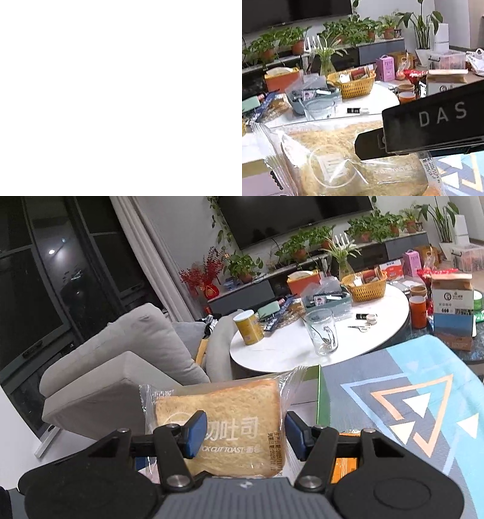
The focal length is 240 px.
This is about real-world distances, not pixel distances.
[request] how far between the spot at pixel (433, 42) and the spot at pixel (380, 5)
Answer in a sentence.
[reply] The segment joining the spot at pixel (433, 42) and the spot at pixel (380, 5) has a length of 0.8 meters.
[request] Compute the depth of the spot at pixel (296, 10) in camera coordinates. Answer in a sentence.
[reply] The estimated depth of the spot at pixel (296, 10) from the camera is 2.3 meters.
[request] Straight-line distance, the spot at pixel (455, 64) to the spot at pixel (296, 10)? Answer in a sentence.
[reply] The direct distance between the spot at pixel (455, 64) and the spot at pixel (296, 10) works out to 1.8 meters.
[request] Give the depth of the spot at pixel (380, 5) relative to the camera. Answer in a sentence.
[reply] In this image, the depth of the spot at pixel (380, 5) is roughly 2.8 meters.
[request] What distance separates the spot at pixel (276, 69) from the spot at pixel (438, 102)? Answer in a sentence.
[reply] Going straight from the spot at pixel (276, 69) to the spot at pixel (438, 102) covers 1.1 meters.
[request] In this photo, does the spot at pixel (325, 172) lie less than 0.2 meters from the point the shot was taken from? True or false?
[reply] True
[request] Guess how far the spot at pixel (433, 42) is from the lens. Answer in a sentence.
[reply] The spot at pixel (433, 42) appears at a camera distance of 3.0 meters.
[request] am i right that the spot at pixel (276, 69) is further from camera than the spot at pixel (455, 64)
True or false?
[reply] False
